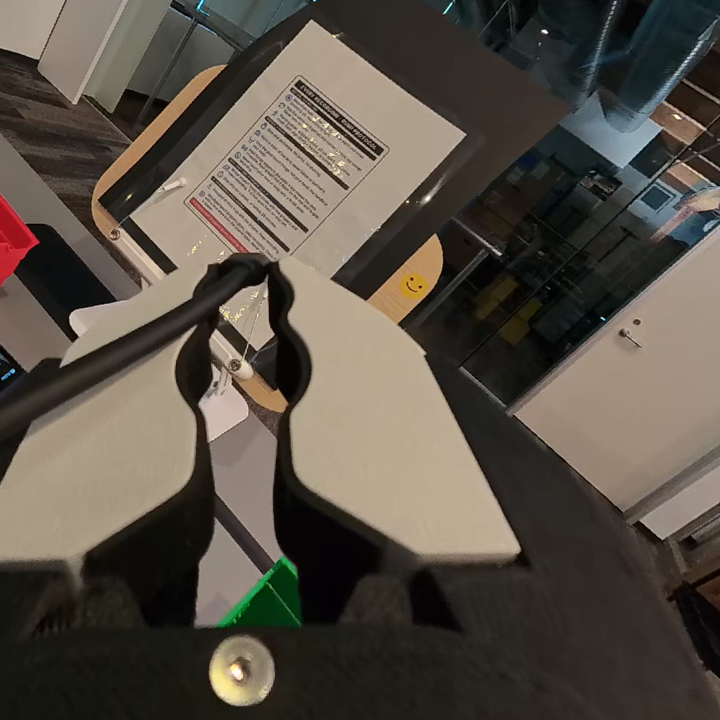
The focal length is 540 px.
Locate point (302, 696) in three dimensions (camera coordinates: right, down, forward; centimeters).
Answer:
(-0.6, 3.0, 5.3)

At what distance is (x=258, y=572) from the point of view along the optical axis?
54.5cm

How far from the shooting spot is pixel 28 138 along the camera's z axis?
2273 mm

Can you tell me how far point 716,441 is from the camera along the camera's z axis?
3956 mm

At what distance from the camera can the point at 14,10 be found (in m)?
2.580

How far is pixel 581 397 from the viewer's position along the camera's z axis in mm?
4089

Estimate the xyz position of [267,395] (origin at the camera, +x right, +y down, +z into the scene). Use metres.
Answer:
(-0.096, 0.029, 0.518)

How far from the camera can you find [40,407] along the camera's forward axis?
7.5 centimetres

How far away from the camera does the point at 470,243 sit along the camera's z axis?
15.236 ft

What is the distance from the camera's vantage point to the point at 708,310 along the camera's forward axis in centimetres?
377.3

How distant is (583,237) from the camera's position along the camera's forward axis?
3.931m

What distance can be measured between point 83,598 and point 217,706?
1.9 centimetres

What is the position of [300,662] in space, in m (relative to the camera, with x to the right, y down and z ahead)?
(-0.007, 0.028, 0.055)
